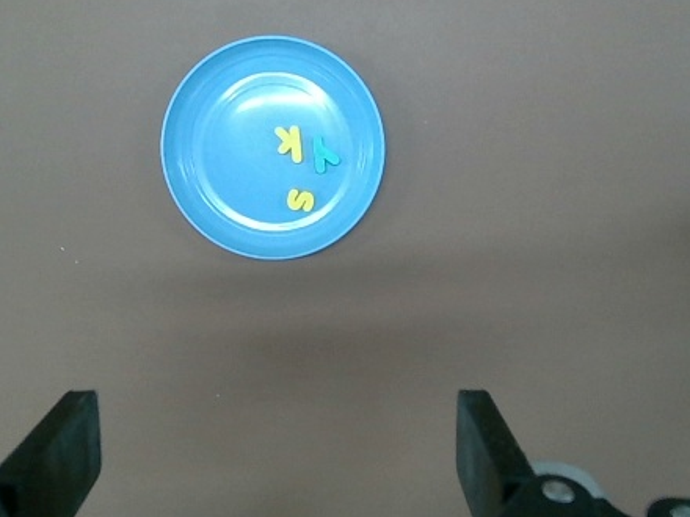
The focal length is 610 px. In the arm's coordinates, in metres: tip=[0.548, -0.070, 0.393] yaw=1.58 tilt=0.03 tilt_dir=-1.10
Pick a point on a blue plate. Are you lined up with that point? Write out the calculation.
Blue plate: pixel (273, 151)
Spot straight below the gripper: (319, 199)
Error right in the image ≈ -0.041 m
Error up in the image ≈ 0.044 m
Image right, in the arm's axes = (cos(yaw), sin(yaw)) = (cos(1.58), sin(1.58)) = (-0.009, 1.000)
Image up, in the arm's axes = (-sin(yaw), cos(yaw)) = (-1.000, -0.009)
Move = error right × image right + error up × image up = -0.041 × (-0.009, 1.000) + 0.044 × (-1.000, -0.009) = (-0.044, -0.041) m
New position = tip + move = (0.548, -0.070) + (-0.044, -0.041) = (0.504, -0.111) m
Length of the move = √((-0.044)² + (-0.041)²) = 0.060 m
Lined up (within 0.02 m)? 0.060 ≥ 0.02, so no
